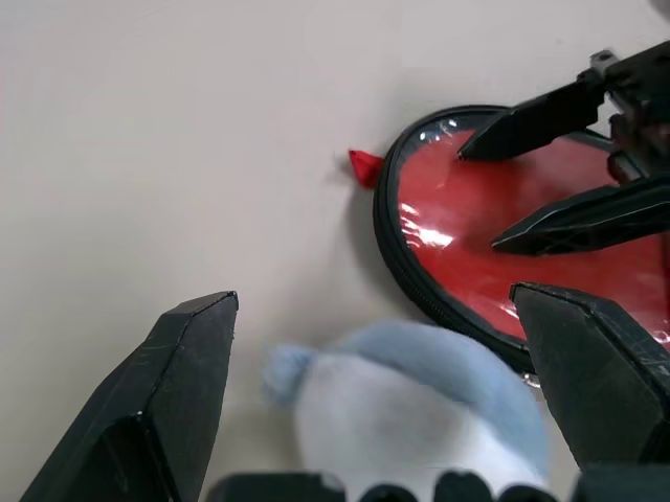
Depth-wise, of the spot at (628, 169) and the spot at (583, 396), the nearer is the spot at (583, 396).
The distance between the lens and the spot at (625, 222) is 15 cm.
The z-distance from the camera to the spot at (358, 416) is 11 cm.
